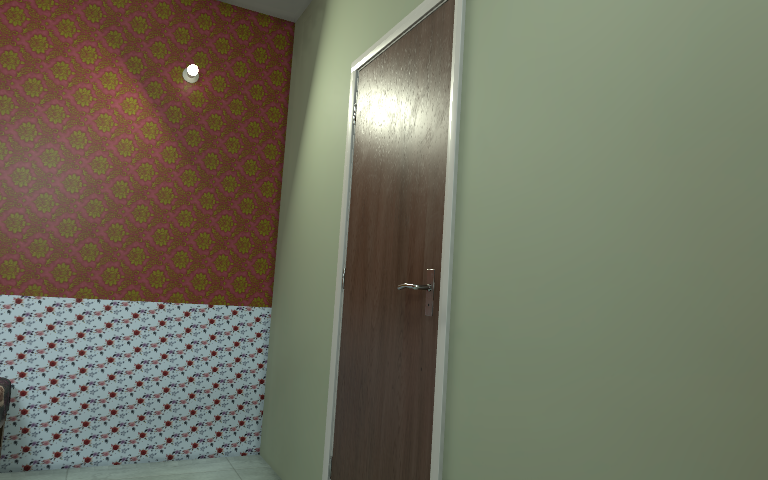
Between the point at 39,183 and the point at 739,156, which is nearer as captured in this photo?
the point at 739,156

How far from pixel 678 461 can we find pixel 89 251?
2.908 meters

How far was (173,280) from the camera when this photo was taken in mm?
3156

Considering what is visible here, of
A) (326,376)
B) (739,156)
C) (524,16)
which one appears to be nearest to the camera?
(739,156)

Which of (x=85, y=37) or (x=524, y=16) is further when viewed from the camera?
(x=85, y=37)

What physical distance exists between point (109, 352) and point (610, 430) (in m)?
2.694

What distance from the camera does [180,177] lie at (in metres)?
3.208

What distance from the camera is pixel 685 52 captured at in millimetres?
1059

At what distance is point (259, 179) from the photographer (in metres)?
3.417

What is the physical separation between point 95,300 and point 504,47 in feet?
8.212

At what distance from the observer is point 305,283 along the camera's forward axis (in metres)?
2.887

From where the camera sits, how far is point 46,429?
283.7 cm

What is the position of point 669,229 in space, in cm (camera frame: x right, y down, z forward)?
(54.0, -2.0, 105.1)

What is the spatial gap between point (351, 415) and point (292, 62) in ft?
7.564

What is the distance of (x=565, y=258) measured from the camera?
128.0 cm

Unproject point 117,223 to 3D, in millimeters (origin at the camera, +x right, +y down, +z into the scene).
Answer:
(-1459, -90, 3044)

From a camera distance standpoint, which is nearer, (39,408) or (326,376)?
(326,376)

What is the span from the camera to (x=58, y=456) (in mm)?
2853

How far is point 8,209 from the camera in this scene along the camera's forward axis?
282.1cm

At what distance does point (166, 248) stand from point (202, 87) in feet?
3.201

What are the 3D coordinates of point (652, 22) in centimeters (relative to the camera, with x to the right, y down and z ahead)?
(54.7, -44.3, 113.3)

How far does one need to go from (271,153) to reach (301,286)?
97.8 centimetres

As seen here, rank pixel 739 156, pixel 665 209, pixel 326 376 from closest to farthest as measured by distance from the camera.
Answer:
1. pixel 739 156
2. pixel 665 209
3. pixel 326 376
